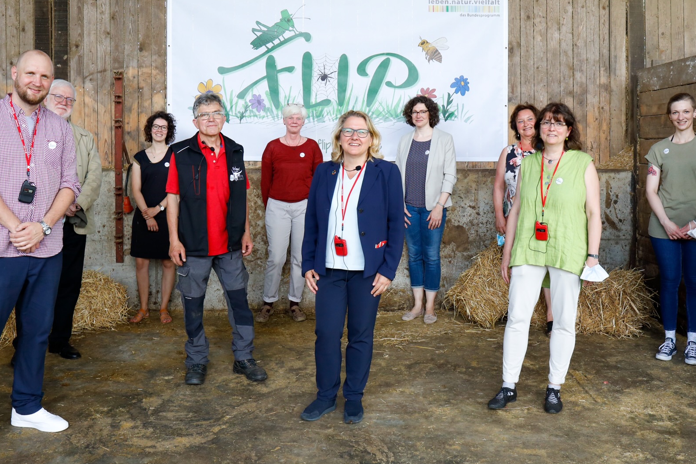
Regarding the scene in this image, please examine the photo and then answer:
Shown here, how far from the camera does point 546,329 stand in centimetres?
492

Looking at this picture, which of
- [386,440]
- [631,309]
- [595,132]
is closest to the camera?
[386,440]

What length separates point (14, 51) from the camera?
571 cm

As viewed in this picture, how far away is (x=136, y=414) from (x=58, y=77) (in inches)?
137

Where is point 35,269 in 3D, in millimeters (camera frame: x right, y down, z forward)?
(-1331, 158, 3042)

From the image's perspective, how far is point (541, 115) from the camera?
3340 mm

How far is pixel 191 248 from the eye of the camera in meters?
3.73

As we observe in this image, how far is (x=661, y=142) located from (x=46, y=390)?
3.82 meters

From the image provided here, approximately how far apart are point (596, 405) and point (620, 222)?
2622 millimetres

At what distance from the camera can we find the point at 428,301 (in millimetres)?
5248

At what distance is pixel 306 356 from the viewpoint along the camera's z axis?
4390 mm

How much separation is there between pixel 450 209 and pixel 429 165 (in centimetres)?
77

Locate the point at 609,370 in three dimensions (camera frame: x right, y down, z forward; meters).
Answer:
(1.53, 0.81, 4.06)

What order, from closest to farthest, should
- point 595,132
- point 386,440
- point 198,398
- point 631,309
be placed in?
point 386,440 < point 198,398 < point 631,309 < point 595,132

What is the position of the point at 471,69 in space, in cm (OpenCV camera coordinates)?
(102, -134, 574)

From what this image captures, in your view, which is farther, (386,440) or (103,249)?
(103,249)

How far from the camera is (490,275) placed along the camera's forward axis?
206 inches

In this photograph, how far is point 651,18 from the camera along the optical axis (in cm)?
580

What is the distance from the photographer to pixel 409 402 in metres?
3.55

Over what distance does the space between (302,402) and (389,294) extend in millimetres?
2309

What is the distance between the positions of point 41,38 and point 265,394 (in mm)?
3727

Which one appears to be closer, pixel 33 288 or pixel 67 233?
pixel 33 288

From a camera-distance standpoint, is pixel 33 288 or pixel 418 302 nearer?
pixel 33 288
